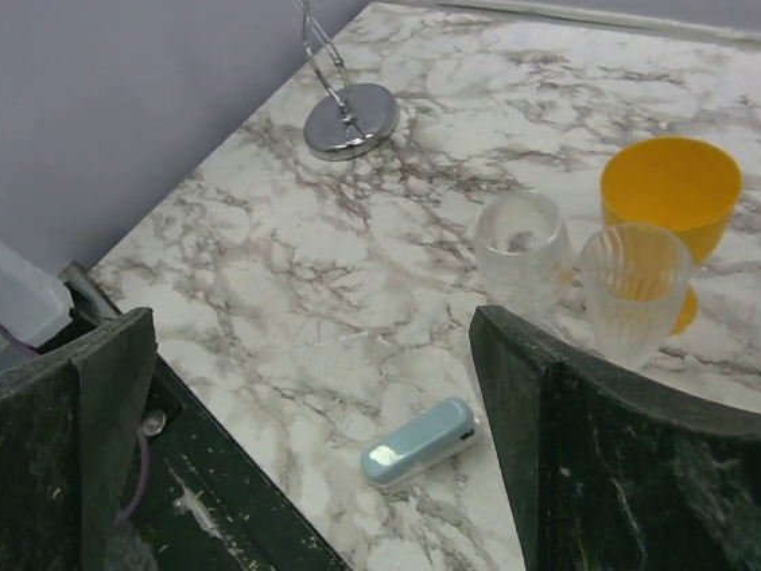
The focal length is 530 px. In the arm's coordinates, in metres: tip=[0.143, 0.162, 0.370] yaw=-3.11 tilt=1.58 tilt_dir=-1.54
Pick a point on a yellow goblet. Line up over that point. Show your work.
Yellow goblet: pixel (678, 186)
Going straight down, the gripper lands at: (496, 552)
Error right in the image: about 0.191 m
Error up in the image: about 0.194 m
Image right, in the arm's axes = (cos(yaw), sin(yaw)) = (cos(-3.11), sin(-3.11)) = (-1.000, -0.032)
Image up, in the arm's axes = (-sin(yaw), cos(yaw)) = (0.032, -1.000)
Move = error right * image right + error up * image up = 0.191 * (-1.000, -0.032) + 0.194 * (0.032, -1.000) = (-0.185, -0.200) m
Target = tip + move = (0.143, 0.162) + (-0.185, -0.200) = (-0.042, -0.038) m
Length of the move = sqrt((-0.185)^2 + (-0.200)^2) = 0.272 m
Lined up already (within 0.02 m)? 0.272 >= 0.02, so no
